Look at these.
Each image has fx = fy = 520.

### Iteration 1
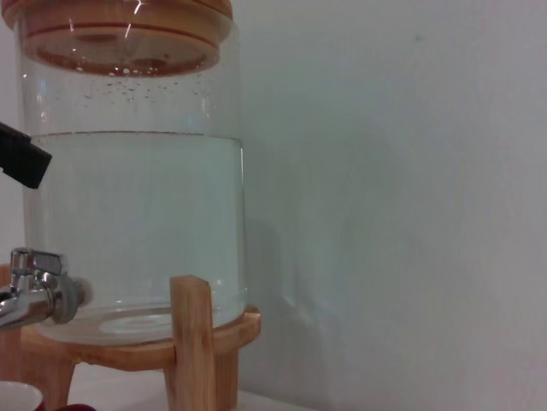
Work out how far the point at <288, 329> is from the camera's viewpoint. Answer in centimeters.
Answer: 48.3cm

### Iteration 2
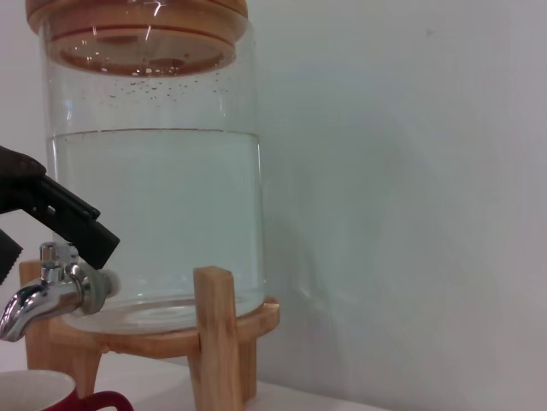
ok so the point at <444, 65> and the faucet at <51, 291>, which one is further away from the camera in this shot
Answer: the point at <444, 65>
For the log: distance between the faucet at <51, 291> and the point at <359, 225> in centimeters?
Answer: 25.3cm
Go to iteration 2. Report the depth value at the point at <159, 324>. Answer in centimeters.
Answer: 32.7cm
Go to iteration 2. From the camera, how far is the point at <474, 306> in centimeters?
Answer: 40.6cm
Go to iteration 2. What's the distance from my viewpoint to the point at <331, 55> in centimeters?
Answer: 44.9cm
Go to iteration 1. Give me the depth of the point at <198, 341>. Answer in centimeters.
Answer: 28.8cm
